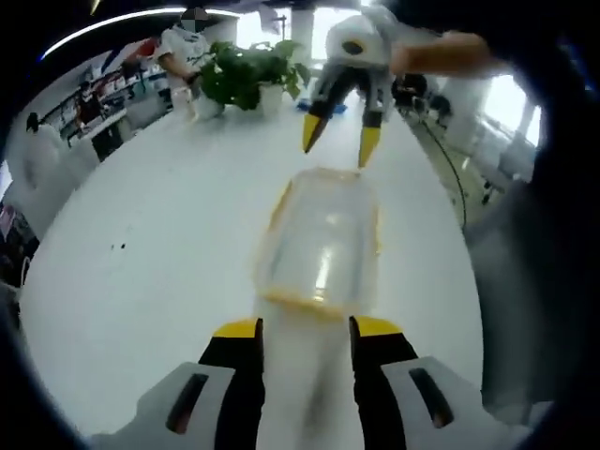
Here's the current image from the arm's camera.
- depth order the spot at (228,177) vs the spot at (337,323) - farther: spot at (228,177)
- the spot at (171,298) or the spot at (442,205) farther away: spot at (442,205)
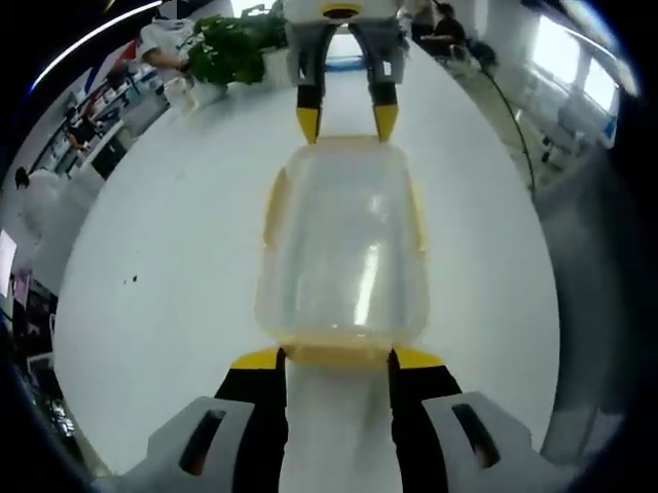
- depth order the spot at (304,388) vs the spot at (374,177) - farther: spot at (374,177)
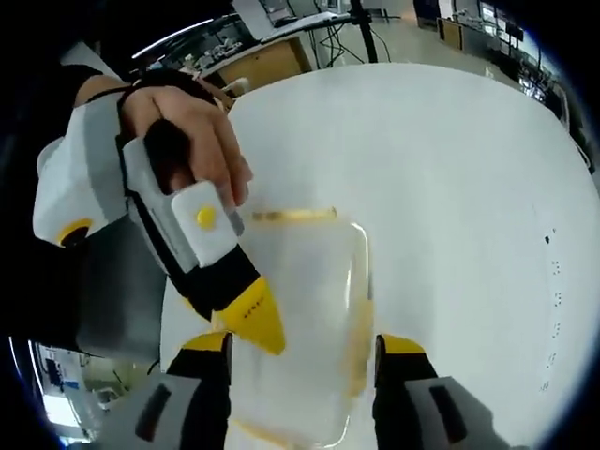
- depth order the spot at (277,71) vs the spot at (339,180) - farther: spot at (277,71)
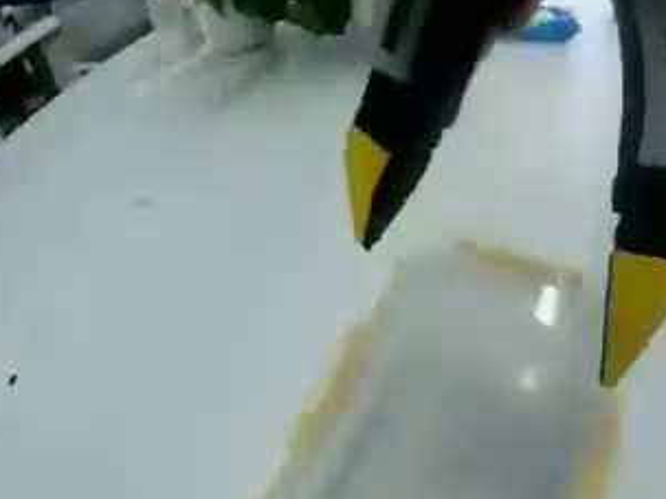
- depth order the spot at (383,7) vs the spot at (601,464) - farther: spot at (601,464)
